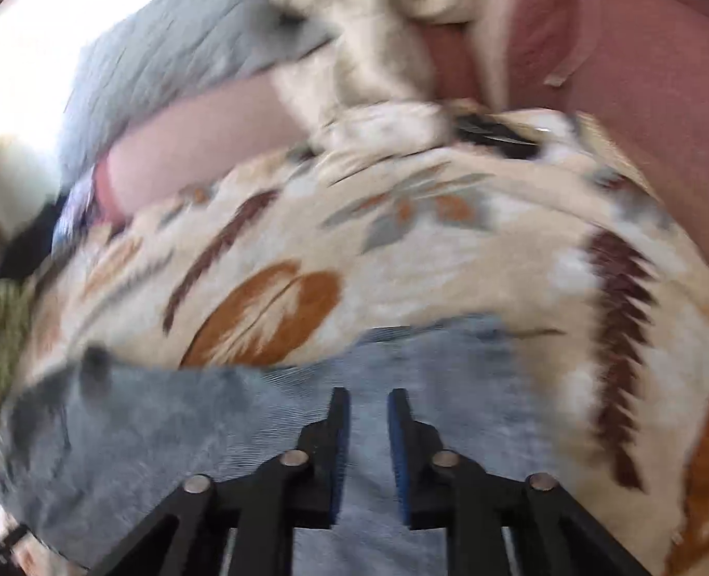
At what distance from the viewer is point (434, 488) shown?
0.217 ft

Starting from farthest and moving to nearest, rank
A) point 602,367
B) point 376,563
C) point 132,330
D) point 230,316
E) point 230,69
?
point 230,69
point 132,330
point 230,316
point 602,367
point 376,563

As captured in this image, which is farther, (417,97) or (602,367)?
(417,97)

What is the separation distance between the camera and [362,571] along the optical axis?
0.328 ft

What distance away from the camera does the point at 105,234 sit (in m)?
0.521

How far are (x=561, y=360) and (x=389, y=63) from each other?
403 millimetres

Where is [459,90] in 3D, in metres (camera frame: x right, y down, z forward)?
(0.165, -0.324, 0.427)

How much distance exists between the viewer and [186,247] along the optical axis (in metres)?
0.377

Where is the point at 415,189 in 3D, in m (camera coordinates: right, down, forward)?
(0.062, -0.102, 0.316)

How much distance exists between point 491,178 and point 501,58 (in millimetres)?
300

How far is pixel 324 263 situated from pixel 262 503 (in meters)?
0.232

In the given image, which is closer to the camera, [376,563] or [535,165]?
[376,563]

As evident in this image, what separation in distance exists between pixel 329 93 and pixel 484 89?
273 millimetres

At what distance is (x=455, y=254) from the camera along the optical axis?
0.808ft

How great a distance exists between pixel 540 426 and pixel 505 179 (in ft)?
0.815

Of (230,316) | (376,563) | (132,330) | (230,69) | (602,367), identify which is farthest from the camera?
(230,69)

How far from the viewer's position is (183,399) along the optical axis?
20.6 cm

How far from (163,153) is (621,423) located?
70.2cm

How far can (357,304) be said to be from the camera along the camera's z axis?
24.0 centimetres

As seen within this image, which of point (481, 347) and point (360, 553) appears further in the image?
point (481, 347)

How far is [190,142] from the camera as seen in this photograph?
1.546ft

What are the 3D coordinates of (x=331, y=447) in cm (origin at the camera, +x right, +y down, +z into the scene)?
(-0.7, 4.5, 8.3)

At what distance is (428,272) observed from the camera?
241 mm
